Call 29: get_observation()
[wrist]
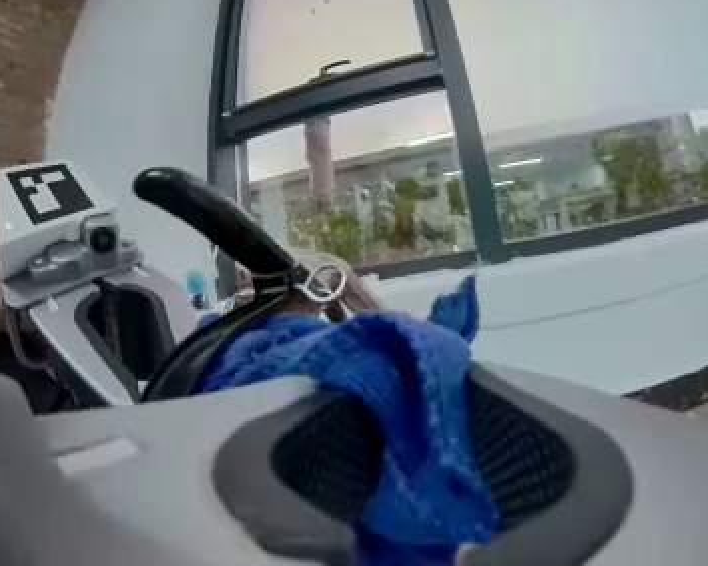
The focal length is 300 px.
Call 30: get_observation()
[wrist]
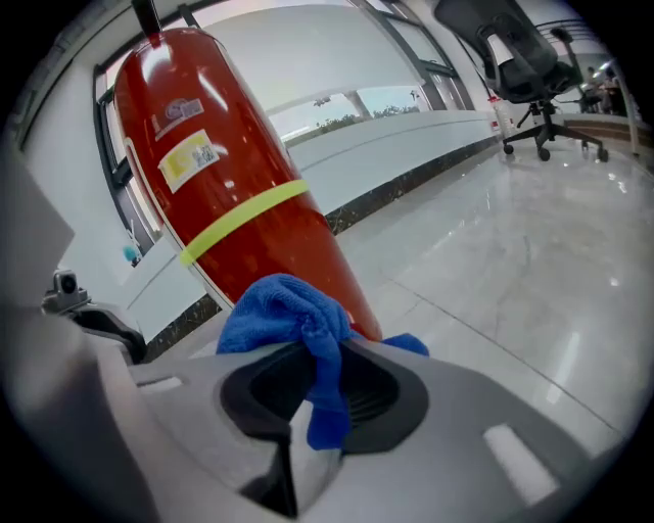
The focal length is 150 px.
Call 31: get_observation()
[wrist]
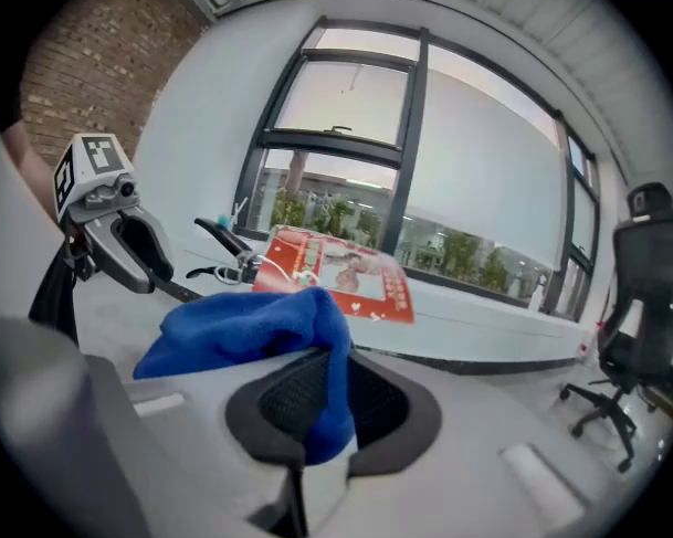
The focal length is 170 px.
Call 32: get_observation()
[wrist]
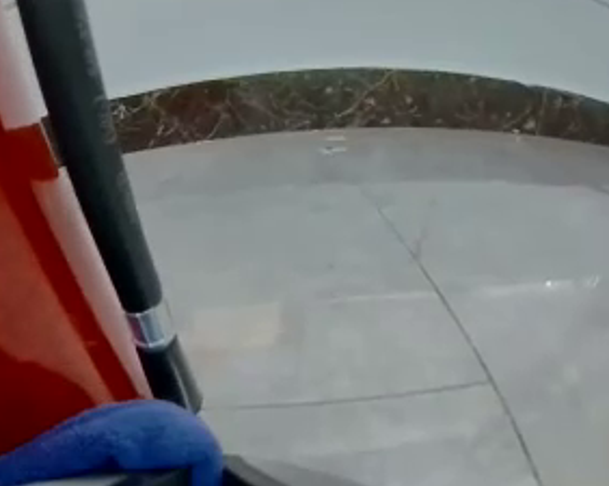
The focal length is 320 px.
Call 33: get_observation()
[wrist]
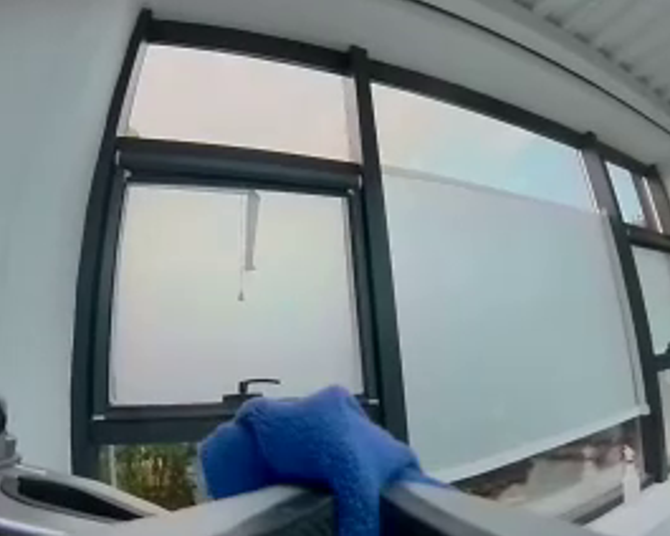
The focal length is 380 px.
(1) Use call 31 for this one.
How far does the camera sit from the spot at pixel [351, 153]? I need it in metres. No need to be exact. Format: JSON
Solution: {"answer_m": 0.83}
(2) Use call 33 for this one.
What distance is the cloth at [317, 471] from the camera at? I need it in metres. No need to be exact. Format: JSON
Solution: {"answer_m": 0.09}
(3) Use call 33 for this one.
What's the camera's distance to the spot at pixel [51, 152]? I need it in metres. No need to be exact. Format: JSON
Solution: {"answer_m": 0.83}
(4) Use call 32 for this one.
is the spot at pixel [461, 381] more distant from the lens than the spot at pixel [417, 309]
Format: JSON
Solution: {"answer": false}
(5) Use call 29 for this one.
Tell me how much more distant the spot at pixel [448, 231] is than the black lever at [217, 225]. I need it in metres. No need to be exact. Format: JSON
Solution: {"answer_m": 0.79}
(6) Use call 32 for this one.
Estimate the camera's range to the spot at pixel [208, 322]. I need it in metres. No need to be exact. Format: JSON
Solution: {"answer_m": 0.18}
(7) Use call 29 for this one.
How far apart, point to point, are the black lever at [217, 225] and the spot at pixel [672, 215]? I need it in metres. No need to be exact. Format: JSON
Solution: {"answer_m": 1.10}
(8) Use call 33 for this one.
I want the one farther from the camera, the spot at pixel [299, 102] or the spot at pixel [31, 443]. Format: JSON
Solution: {"answer": "spot at pixel [299, 102]"}
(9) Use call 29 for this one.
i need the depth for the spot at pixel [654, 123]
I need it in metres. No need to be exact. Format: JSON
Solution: {"answer_m": 0.58}
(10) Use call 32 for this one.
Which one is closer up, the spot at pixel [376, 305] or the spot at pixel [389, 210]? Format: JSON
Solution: {"answer": "spot at pixel [376, 305]"}
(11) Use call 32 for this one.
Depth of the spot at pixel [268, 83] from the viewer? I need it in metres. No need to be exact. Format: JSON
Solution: {"answer_m": 0.49}
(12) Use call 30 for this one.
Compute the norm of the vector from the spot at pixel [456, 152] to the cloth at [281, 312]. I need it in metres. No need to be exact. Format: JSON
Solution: {"answer_m": 1.33}
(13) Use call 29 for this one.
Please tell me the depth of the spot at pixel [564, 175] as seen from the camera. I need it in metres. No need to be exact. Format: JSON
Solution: {"answer_m": 0.74}
